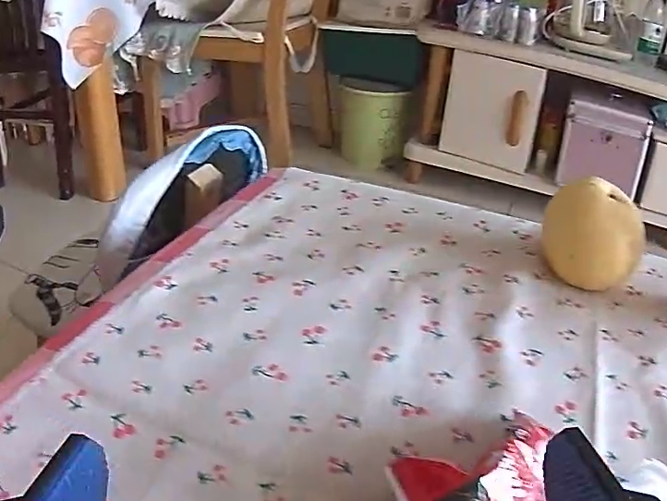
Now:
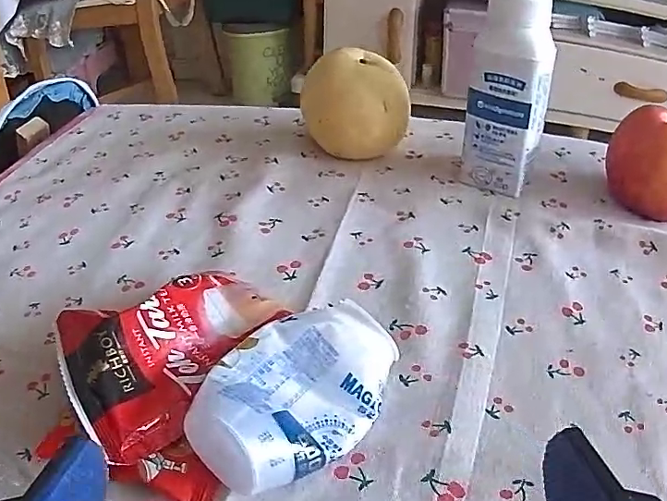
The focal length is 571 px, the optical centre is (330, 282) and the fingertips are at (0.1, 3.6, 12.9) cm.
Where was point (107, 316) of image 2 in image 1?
[467, 473]
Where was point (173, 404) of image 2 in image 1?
out of view
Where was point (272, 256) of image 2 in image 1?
[546, 394]
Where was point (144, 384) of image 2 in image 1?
out of view
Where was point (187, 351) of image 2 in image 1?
out of view
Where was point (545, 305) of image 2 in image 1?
out of view
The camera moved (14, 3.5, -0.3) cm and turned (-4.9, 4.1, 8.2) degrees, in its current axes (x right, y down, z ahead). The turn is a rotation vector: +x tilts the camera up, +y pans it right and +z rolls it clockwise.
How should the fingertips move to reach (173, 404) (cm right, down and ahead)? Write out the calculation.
In image 1: out of view, so can't triangulate
Estimated depth ≈ 21.0 cm
Right of the camera ≈ -6.0 cm
Down from the camera ≈ 4.7 cm
Offset = (right, down, depth) − fingertips = (-6.0, 4.7, 21.0) − (0.1, 3.6, 12.9) = (-6.1, 1.1, 8.1) cm
Between the fingers? no
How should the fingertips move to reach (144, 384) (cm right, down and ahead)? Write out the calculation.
In image 1: out of view, so can't triangulate
Estimated depth ≈ 21.3 cm
Right of the camera ≈ -7.3 cm
Down from the camera ≈ 4.0 cm
Offset = (right, down, depth) − fingertips = (-7.3, 4.0, 21.3) − (0.1, 3.6, 12.9) = (-7.4, 0.4, 8.4) cm
Between the fingers? no
